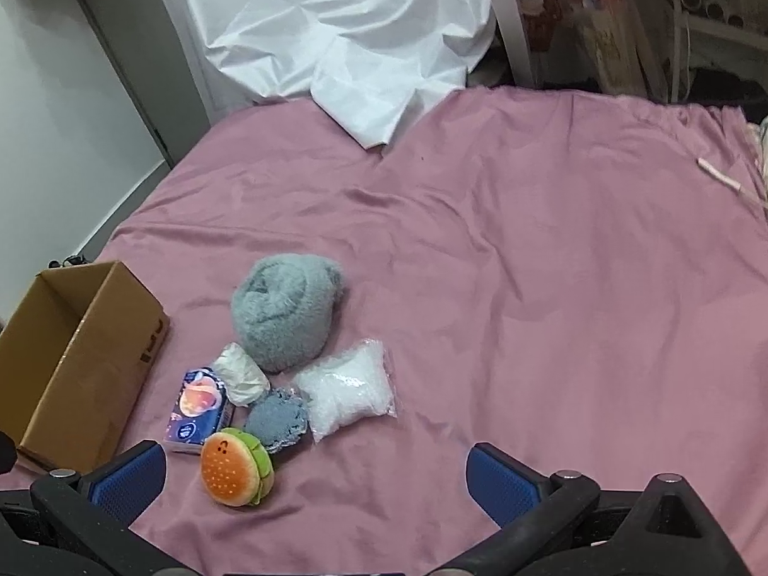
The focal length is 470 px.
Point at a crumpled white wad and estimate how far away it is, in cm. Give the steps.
Pixel: (243, 375)
Endpoints: (220, 354), (257, 400)
Apparent size = sqrt((257 - 220)**2 + (400 - 354)**2) = 59 px
True size ~ 4.2 cm
Distance = focal length * true size / apparent size = 470 * 4.2 / 59 = 33.5 cm
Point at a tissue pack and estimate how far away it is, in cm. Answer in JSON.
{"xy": [199, 402], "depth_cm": 35.7}
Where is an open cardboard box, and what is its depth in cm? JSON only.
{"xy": [75, 358], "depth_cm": 34.6}
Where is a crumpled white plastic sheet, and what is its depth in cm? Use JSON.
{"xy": [333, 24], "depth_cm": 72.2}
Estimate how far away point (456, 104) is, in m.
0.533
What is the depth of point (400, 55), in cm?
66.5
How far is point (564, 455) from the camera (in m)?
0.252
